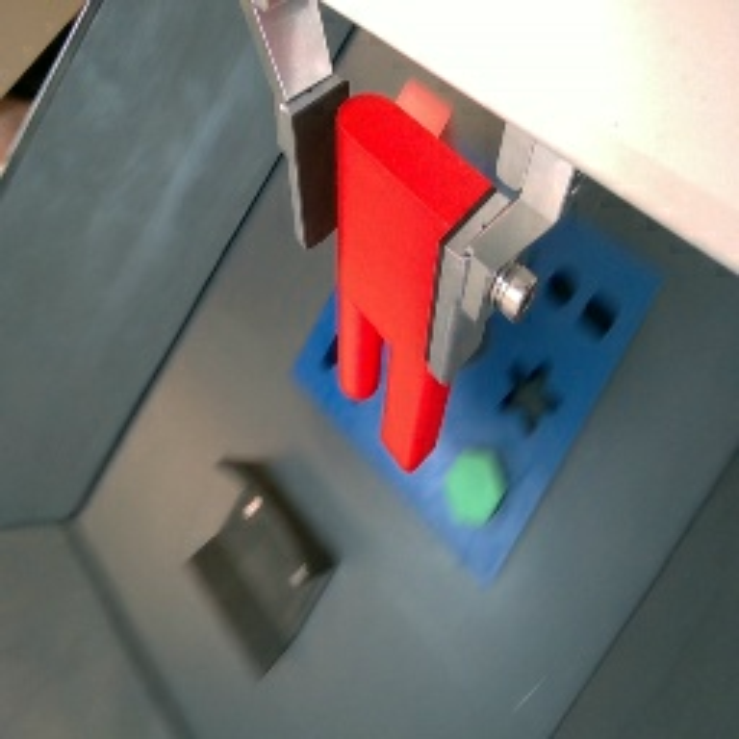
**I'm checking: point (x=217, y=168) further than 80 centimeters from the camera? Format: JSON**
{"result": false}

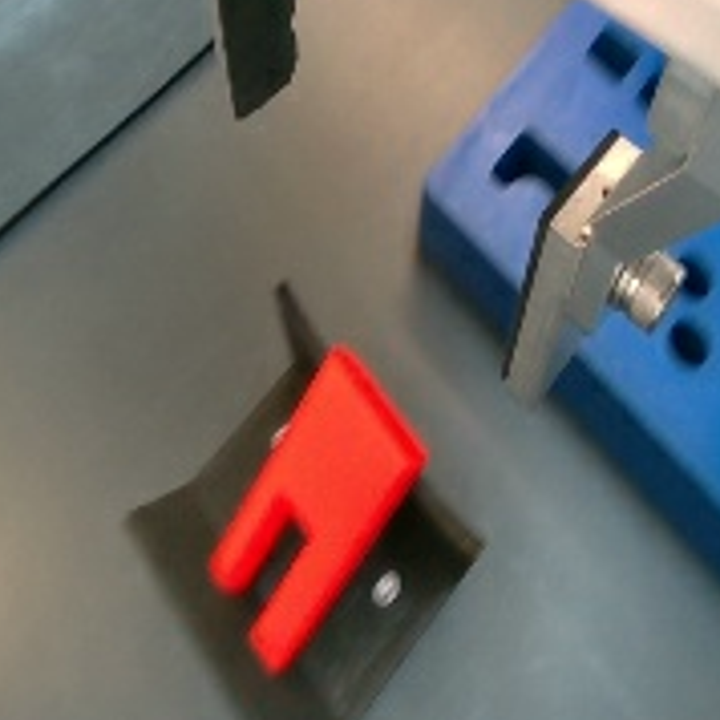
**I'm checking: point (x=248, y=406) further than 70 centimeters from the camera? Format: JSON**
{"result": false}

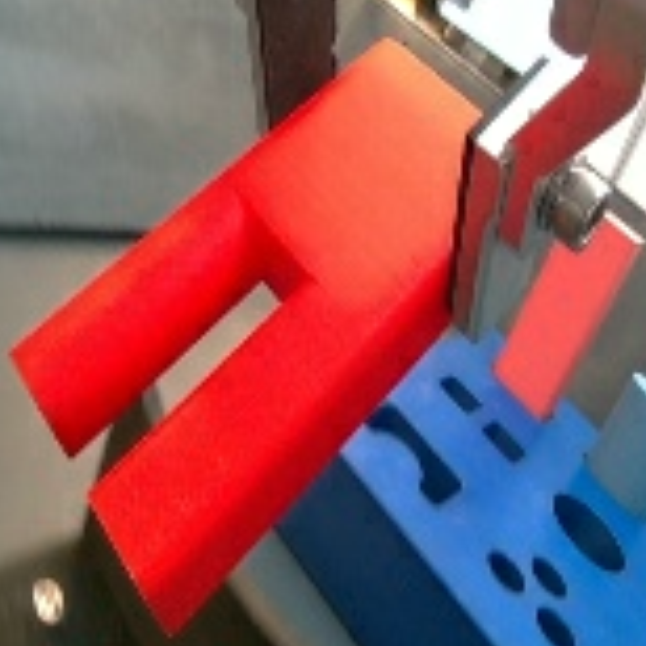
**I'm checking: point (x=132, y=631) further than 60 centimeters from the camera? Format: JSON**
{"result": false}

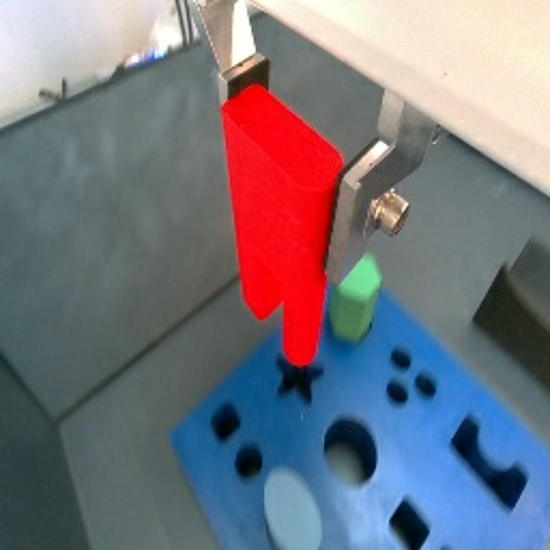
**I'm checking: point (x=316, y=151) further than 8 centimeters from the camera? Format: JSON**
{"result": true}

